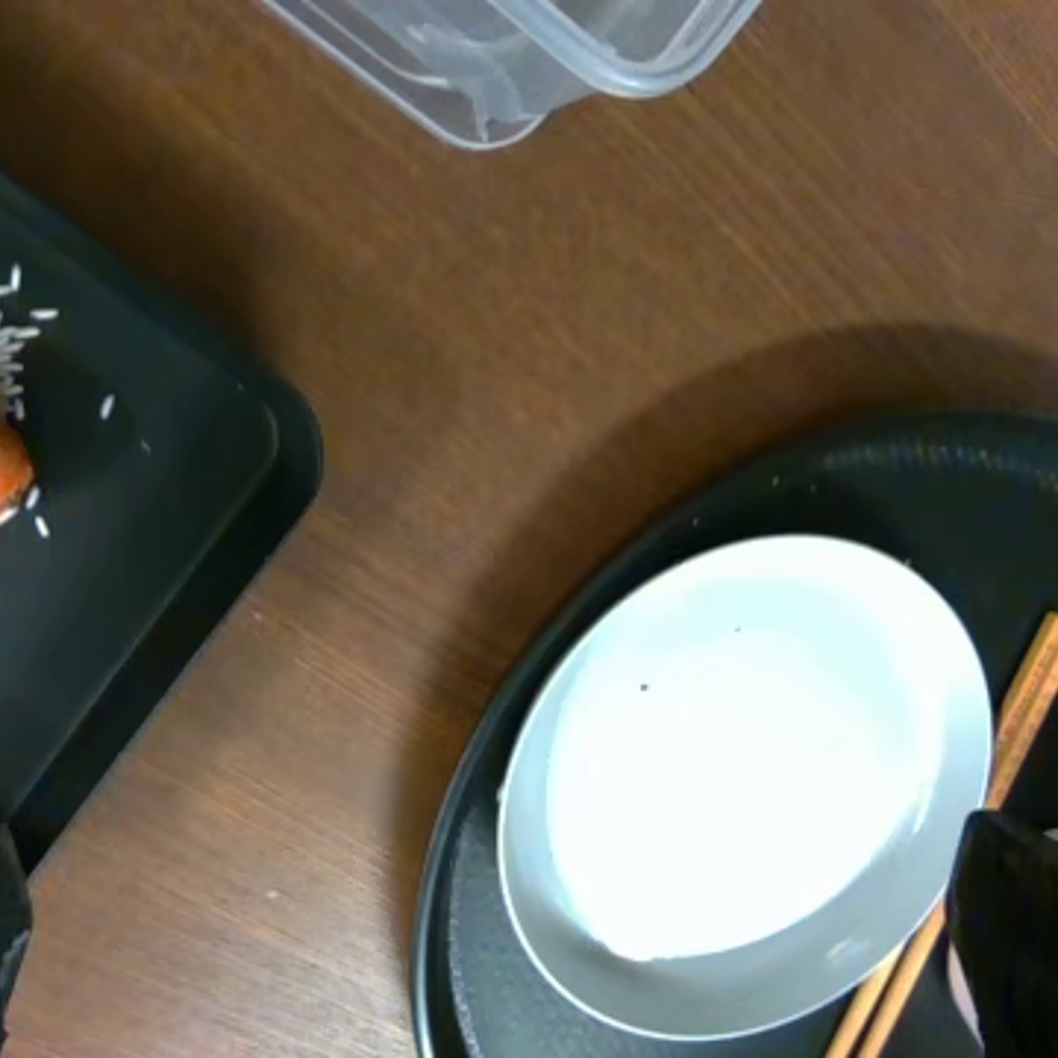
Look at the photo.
**Is the white bowl seen at (750, 765) narrow enough to grasp if the fingers open to 50 cm?**
yes

**Right or left: which way would the white bowl seen at (750, 765) need to move to be horizontally centred in the frame?**
left

